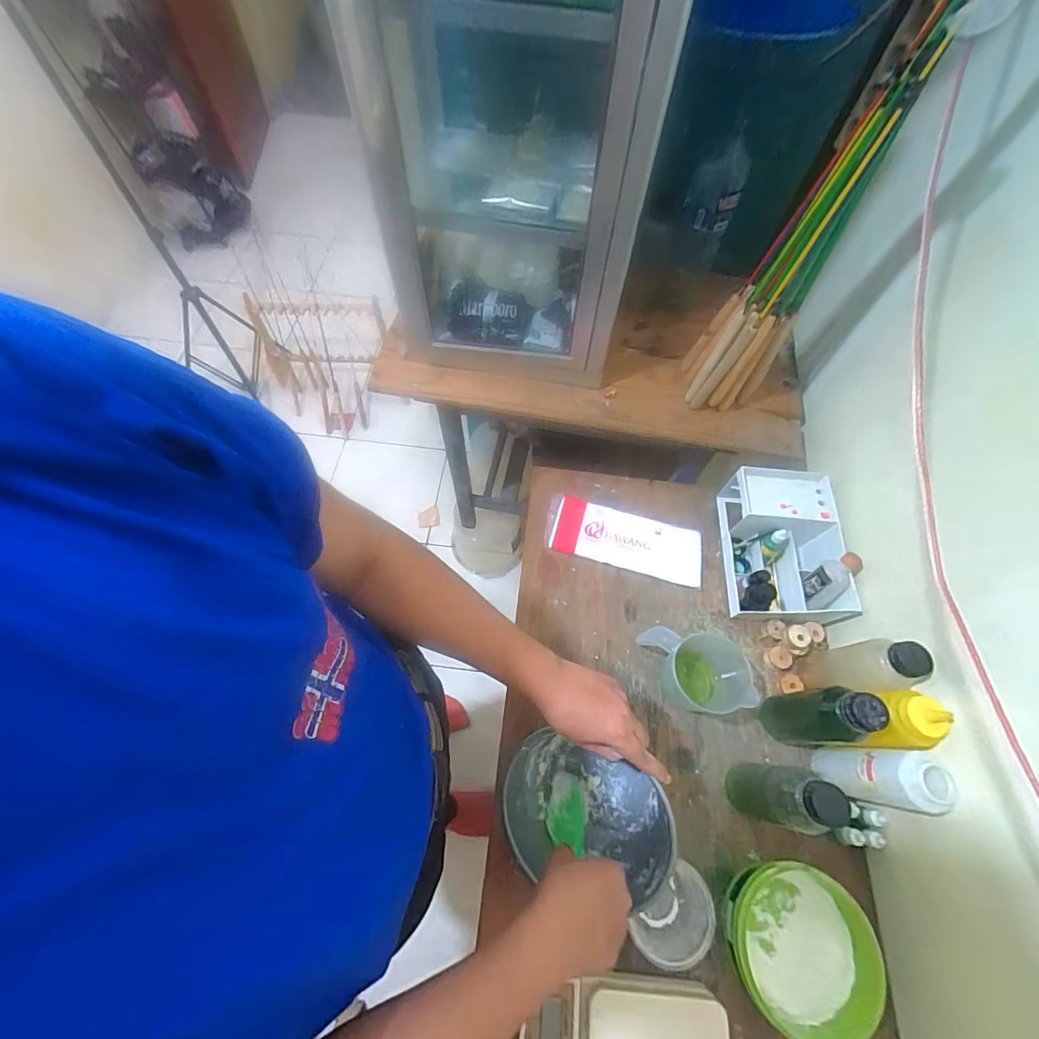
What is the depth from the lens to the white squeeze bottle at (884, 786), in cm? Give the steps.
Edge pixels: (810, 762), (958, 790)
True span across the line of sight ≈ 18.2 cm
Apparent span = √((958 - 810)² + (790 - 762)²) = 151 px
Focal length ≈ 450 px
Distance from the camera = focal length × true span / apparent span = 450 × 18.2 / 151 = 54.2 cm
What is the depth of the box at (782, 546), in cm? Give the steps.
Edge pixels: (788, 469), (788, 619)
True span across the line of sight ≈ 24.3 cm
Apparent span = 619 - 469 = 150 px
Distance from the camera = focal length × true span / apparent span = 450 × 24.3 / 150 = 72.9 cm
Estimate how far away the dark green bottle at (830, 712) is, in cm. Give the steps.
Edge pixels: (757, 719), (888, 710)
True span across the line of sight ≈ 17.0 cm
Apparent span = √((888 - 757)² + (719 - 710)²) = 131 px
Distance from the camera = focal length × true span / apparent span = 450 × 17.0 / 131 = 58.4 cm
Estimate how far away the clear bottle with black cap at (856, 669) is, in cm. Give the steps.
Edge pixels: (795, 666), (934, 666)
True span across the line of sight ≈ 18.5 cm
Apparent span = 934 - 795 = 139 px
Distance from the camera = focal length × true span / apparent span = 450 × 18.5 / 139 = 59.9 cm
